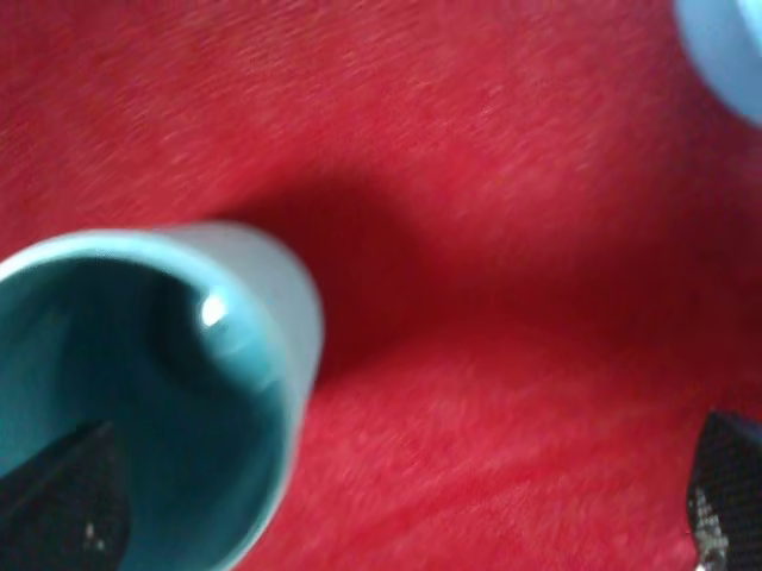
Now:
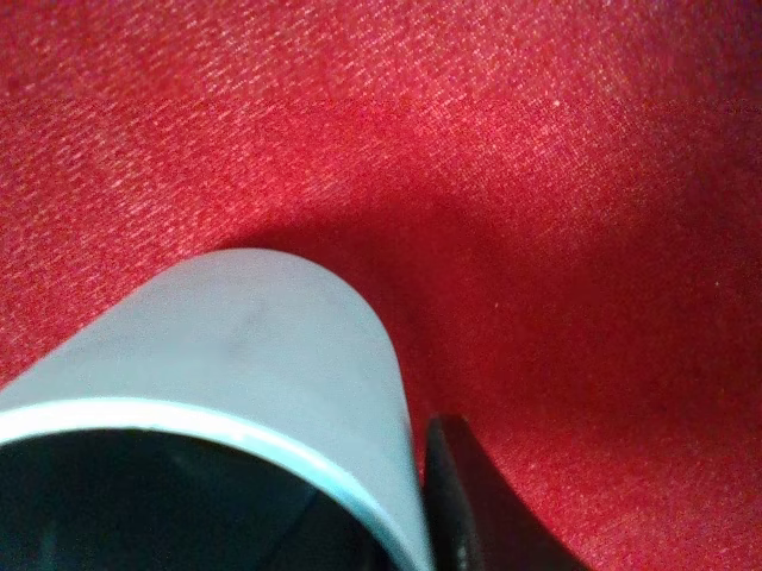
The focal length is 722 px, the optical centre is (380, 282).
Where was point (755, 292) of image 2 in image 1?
[641, 238]
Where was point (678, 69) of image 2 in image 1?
[583, 71]
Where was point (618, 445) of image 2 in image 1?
[539, 355]
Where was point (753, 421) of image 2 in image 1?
[640, 338]
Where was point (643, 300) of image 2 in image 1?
[558, 242]
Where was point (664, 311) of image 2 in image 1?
[574, 251]
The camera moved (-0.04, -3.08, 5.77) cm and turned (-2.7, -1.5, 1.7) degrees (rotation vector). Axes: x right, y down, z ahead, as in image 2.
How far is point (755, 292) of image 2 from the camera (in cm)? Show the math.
Same point in image 1: (641, 238)
Lens distortion: small
With the camera's turn undone = (641, 238) rotated by (2.7, 1.5, -1.7) degrees = (662, 195)
Disparity in y = 195 - 292 = -97 px
Pixels from centre = 195 - 282 = -87 px
Depth = (focal length × move down - pixels from centre × move ahead) / disparity = (722 × (-3.08) - (-87) × 5.77) / (-97) = (-2223.76 - (-501.99)) / (-97) = -1721.77 / (-97) = 17.8 cm
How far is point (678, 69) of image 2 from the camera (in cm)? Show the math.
Same point in image 1: (583, 71)
Lens distortion: small
With the camera's turn undone = (583, 71) rotated by (2.7, 1.5, -1.7) degrees = (600, 25)
Disparity in x = 600 - 678 = -78 px
Pixels from centre = 600 - 380 = 220 px
Depth = (focal length × move right - pixels from centre × move ahead) / disparity = (722 × (-0.04) - 220 × 5.77) / (-78) = (-28.88 - 1269.4) / (-78) = -1298.28 / (-78) = 16.6 cm
